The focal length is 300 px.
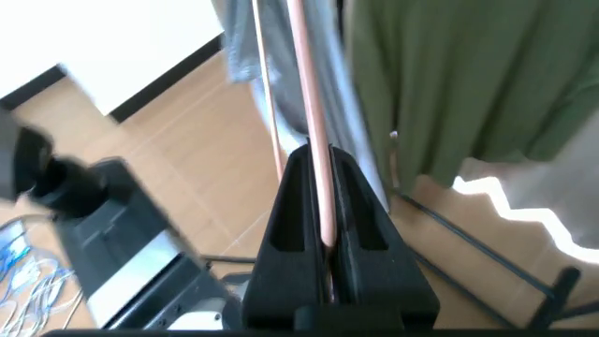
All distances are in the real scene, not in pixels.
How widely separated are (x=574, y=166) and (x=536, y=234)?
294 mm

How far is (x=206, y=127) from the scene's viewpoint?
159.8 cm

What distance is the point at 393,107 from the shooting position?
1.917 feet

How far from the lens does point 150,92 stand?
5.968ft

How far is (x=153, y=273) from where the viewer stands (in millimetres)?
401

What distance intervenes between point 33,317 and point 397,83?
162.0cm

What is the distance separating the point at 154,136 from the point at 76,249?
1329mm

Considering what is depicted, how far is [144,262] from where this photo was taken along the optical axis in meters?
0.412

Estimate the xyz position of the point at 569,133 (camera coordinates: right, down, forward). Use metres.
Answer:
(0.520, -0.072, 0.574)

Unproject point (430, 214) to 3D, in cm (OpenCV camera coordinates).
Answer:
(48.3, 16.2, 110.2)

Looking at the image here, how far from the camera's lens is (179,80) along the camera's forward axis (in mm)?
1832

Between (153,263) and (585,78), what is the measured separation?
27.83 inches

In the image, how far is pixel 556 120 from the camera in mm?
559

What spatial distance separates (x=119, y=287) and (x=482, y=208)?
1.110 m

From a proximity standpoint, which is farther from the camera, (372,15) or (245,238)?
(245,238)

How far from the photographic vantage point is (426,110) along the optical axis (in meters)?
0.571

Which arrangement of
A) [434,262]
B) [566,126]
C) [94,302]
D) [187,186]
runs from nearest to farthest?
[94,302]
[566,126]
[434,262]
[187,186]

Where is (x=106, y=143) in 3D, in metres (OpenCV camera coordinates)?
(-1.105, -0.154, 1.719)

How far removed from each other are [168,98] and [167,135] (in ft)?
0.904

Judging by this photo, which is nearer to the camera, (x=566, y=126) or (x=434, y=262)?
(x=566, y=126)

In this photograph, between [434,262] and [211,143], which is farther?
[211,143]

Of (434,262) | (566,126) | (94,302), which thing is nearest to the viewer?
(94,302)

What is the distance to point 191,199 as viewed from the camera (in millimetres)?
1407
